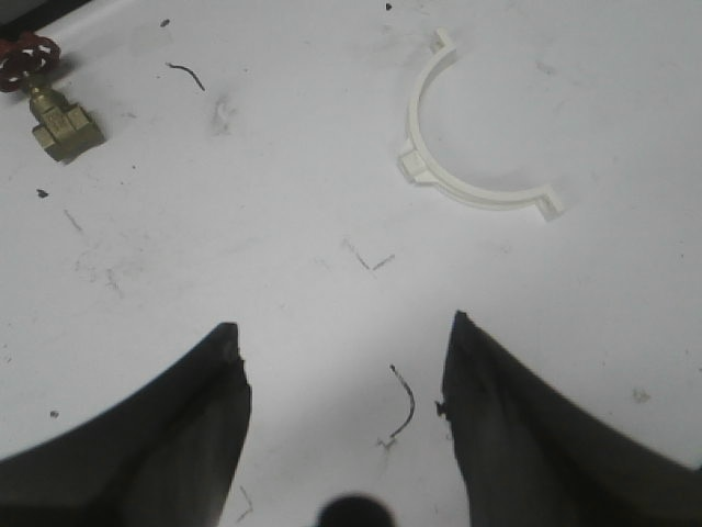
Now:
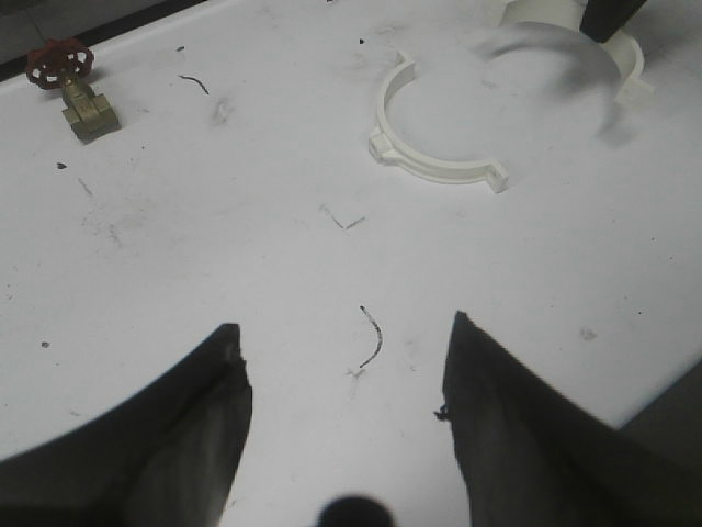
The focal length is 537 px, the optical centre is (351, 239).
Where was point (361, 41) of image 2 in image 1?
[388, 6]
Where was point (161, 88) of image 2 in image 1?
[147, 81]
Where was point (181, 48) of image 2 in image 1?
[166, 23]
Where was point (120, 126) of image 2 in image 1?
[103, 139]
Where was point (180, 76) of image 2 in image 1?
[168, 64]
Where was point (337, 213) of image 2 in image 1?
[362, 251]
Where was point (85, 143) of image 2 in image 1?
[65, 162]
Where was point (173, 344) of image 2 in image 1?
hidden
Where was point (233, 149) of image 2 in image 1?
[238, 167]
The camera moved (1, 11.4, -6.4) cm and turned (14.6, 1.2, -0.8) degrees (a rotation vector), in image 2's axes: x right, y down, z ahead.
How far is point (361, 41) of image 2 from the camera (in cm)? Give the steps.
Same point in image 1: (388, 6)
Lens distortion: small
Corrected for the turn = (388, 6) rotated by (-14.6, -1.2, 0.8) degrees = (377, 156)
Disparity in y = 156 − 41 = 115 px
Pixels from centre = 156 − 239 = -83 px
Depth = (focal length × move down − pixels from centre × move ahead) / disparity = (537 × 11.4 − (-83) × (-6.4)) / 115 = (6121.8 − 531.2) / 115 = 5590.6 / 115 = 48.6 cm
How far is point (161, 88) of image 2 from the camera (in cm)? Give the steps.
Same point in image 1: (147, 81)
Lens distortion: small
Corrected for the turn = (147, 81) rotated by (-14.6, -1.2, 0.8) degrees = (144, 219)
Disparity in y = 219 − 88 = 131 px
Pixels from centre = 219 − 239 = -20 px
Depth = (focal length × move down − pixels from centre × move ahead) / disparity = (537 × 11.4 − (-20) × (-6.4)) / 131 = (6121.8 − 128) / 131 = 5993.8 / 131 = 45.8 cm
